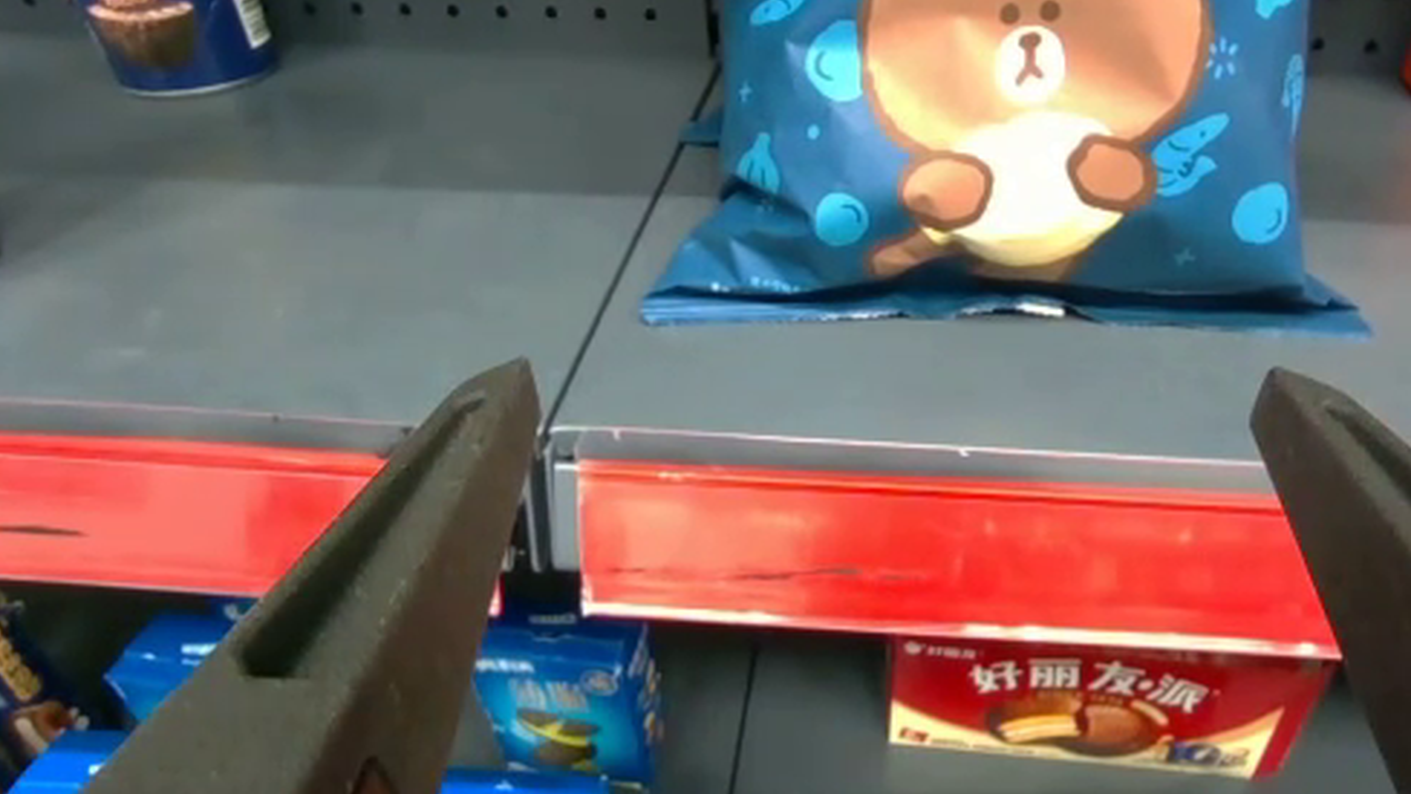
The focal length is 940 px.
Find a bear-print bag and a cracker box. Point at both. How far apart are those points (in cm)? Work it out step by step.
Bear-print bag: at (1017, 76), depth ≈ 23.7 cm
Cracker box: at (1181, 711), depth ≈ 56.6 cm
Difference in the image plane ≈ 30.9 cm
Depth difference = 56.6 - 23.7 = 32.9 cm
Total distance = sqrt(difference in the image plane^2 + depth difference^2) = sqrt(30.9^2 + 32.9^2) = 45.1 cm
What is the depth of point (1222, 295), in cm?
29.3
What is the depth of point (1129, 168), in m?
0.25
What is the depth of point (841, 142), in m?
0.25
